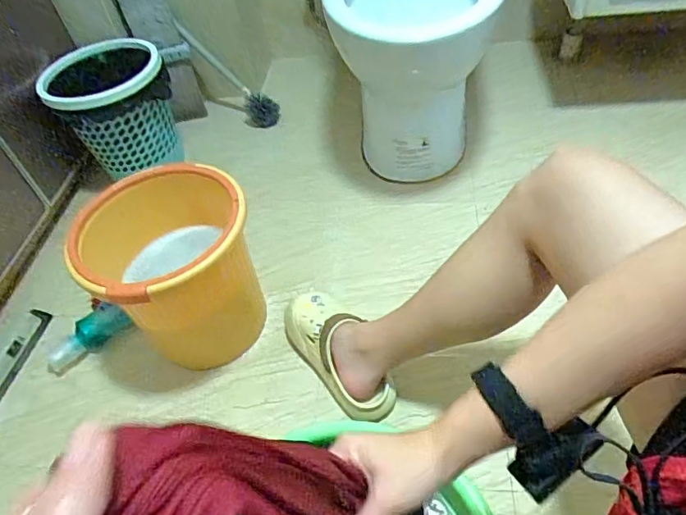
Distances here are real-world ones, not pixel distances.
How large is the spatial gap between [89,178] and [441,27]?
37.27 inches

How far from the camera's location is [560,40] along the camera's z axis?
4.106 ft

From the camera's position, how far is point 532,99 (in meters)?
1.291

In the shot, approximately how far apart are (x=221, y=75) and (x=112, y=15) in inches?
10.84

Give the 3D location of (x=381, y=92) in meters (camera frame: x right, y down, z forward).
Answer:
(0.071, -0.310, 0.932)

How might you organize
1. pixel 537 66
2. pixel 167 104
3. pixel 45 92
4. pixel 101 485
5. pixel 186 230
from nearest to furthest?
pixel 101 485
pixel 186 230
pixel 45 92
pixel 167 104
pixel 537 66

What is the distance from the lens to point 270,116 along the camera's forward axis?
1.318 meters

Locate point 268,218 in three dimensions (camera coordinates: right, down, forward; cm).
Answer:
(-16.3, -8.6, 109.5)

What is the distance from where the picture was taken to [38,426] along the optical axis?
2.758 ft

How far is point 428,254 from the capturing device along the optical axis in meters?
0.993

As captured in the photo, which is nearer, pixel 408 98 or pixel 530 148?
pixel 408 98

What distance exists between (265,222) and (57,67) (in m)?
0.531

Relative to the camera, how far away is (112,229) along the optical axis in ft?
2.842

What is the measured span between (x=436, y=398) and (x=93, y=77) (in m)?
0.965

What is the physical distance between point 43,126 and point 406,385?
0.899 metres

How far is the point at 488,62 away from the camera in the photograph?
44.45 inches

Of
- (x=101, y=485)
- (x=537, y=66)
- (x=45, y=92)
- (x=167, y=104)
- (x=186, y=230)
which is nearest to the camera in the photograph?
(x=101, y=485)

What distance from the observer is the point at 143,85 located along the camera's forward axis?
3.479 feet

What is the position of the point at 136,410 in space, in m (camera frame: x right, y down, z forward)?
(-0.341, 0.253, 0.822)

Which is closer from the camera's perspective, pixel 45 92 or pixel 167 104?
pixel 45 92

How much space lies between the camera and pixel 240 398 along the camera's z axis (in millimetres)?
818

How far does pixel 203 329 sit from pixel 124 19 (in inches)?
33.47

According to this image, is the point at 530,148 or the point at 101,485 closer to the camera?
the point at 101,485
